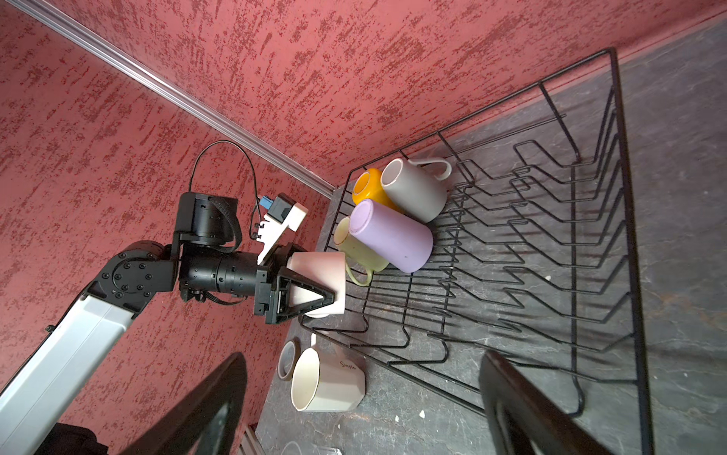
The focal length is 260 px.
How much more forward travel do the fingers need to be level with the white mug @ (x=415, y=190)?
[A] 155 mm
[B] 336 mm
[B] 336 mm
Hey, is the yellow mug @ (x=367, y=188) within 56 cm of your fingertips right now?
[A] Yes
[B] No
[A] Yes
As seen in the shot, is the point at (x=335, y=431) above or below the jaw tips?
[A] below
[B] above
[A] below
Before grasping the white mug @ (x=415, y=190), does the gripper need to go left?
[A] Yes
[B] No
[B] No
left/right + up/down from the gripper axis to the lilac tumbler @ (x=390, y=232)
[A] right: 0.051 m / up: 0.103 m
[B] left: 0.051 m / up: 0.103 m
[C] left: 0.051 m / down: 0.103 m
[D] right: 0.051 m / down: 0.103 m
[D] right: 0.051 m / down: 0.103 m
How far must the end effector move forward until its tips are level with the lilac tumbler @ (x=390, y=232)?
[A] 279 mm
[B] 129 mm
[A] 279 mm
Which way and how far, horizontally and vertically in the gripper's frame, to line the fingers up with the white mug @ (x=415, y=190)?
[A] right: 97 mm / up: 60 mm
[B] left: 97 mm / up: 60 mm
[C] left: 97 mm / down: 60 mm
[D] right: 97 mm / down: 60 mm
[D] right: 97 mm / down: 60 mm
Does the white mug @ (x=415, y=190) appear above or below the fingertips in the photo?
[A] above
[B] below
[A] above
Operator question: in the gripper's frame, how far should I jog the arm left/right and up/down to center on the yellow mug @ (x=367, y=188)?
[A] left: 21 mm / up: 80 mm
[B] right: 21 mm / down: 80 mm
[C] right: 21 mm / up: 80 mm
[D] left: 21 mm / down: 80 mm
[B] right: 21 mm / down: 80 mm
